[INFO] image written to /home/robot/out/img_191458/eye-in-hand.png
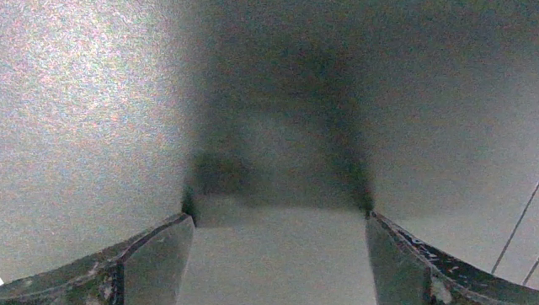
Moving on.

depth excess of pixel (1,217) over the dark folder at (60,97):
3 centimetres
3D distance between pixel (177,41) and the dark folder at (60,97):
4 centimetres
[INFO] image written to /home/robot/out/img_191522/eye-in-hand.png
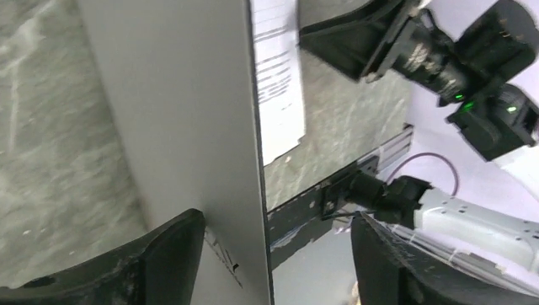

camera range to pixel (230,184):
12 centimetres
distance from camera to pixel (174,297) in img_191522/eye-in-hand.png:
11 centimetres
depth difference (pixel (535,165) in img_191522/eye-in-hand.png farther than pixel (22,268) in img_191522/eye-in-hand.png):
10 centimetres
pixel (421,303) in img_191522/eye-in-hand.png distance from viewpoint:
7 centimetres
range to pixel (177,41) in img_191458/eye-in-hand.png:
11 centimetres
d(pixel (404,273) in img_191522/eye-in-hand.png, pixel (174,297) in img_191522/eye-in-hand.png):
7 centimetres
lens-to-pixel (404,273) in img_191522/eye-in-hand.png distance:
8 centimetres
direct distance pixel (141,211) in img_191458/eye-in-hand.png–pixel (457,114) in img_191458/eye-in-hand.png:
12 centimetres
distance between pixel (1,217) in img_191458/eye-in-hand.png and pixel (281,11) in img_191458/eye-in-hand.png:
14 centimetres
